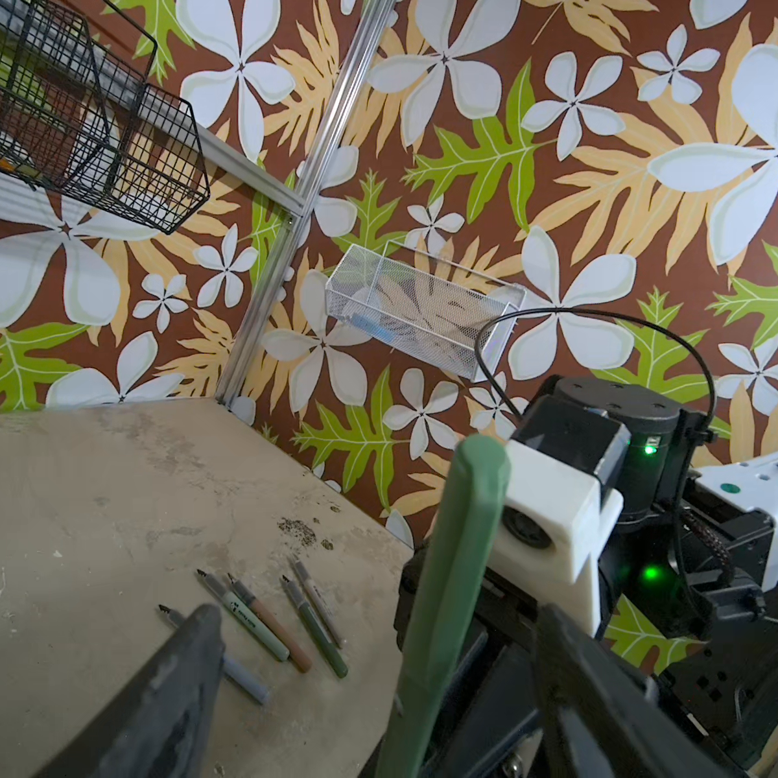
The green pen at (300, 603) lies to the gripper's left.
Depth-wise, along the approach, the green pen at (300, 603) lies in front of the fingers by 260 mm.
